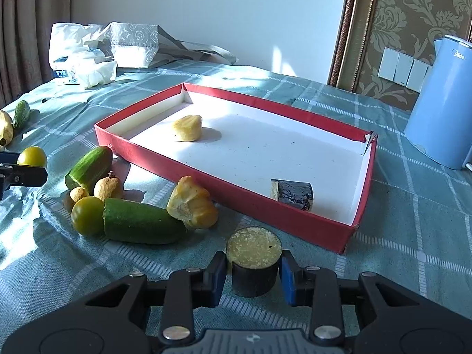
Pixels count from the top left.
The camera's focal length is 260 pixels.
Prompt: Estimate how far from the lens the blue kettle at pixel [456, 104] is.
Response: 31.9cm

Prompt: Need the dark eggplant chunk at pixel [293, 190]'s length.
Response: 3.6cm

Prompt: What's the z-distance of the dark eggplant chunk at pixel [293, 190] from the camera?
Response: 21.3cm

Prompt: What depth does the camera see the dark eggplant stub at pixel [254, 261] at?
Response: 13.0cm

